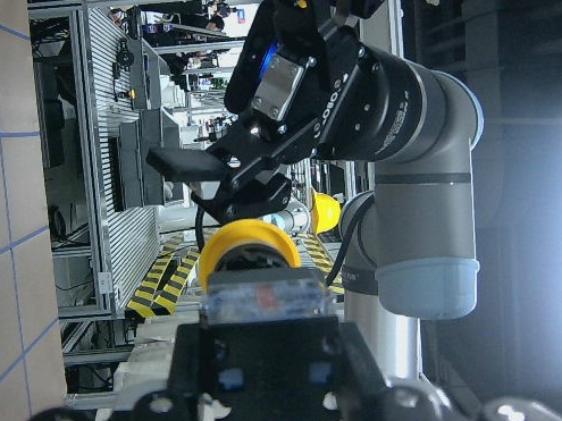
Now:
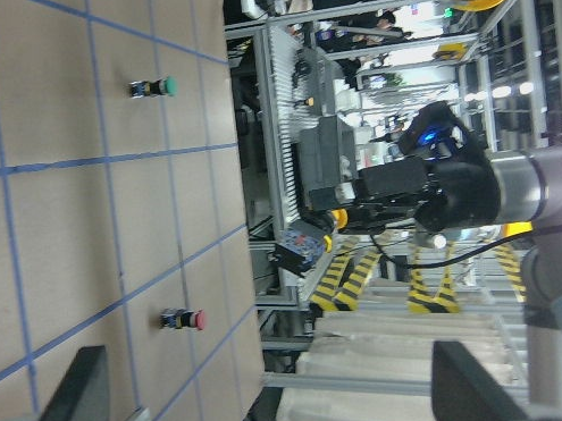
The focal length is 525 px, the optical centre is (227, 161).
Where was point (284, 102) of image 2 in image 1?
[103, 93]
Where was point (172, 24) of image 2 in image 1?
out of view
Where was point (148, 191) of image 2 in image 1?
out of view
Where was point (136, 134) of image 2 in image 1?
out of view
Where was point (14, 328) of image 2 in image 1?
out of view
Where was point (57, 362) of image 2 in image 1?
out of view
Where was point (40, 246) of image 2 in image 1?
out of view
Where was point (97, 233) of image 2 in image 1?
out of view
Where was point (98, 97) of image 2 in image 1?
out of view
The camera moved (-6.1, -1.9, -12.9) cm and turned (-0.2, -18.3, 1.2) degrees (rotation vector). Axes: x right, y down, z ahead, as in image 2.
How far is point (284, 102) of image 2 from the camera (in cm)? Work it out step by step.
Same point in image 1: (103, 93)
Lens distortion: small
Corrected for the turn = (103, 93) rotated by (0.2, 18.3, -1.2) degrees = (272, 94)
Disparity in x = 272 - 284 = -12 px
Pixels from centre = 272 - 227 = 45 px
Depth = (focal length * move right - pixels from centre * move ahead) / disparity = (525 * (-6.1) - 45 * (-12.9)) / (-12) = (-3202.5 - (-580.5)) / (-12) = -2622 / (-12) = 218.5 cm
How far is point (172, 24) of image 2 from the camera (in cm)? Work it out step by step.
Same point in image 1: out of view, so can't triangulate
Depth by eye ≈ 116.7 cm
